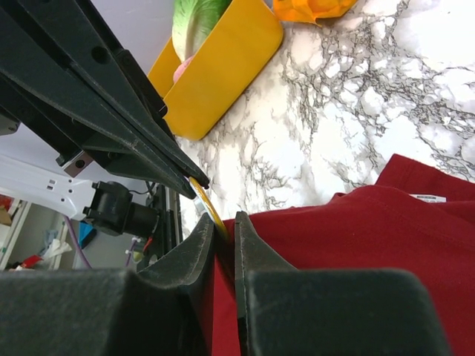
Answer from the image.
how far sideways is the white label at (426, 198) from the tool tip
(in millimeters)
Right: 163 millimeters.
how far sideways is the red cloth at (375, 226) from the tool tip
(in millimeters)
Right: 114 millimeters.
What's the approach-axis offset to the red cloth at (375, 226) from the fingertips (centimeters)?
3.8 centimeters.
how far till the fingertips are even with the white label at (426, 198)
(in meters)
0.061 meters.
